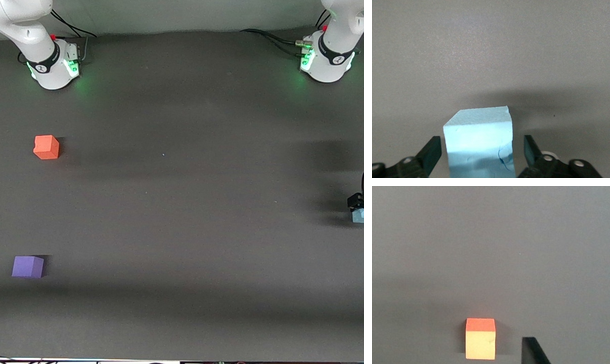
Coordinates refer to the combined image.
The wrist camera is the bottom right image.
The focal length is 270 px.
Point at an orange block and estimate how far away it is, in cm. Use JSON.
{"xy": [480, 339], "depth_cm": 54.4}
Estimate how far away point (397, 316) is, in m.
0.614
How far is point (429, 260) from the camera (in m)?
0.584
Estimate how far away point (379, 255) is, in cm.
59.1
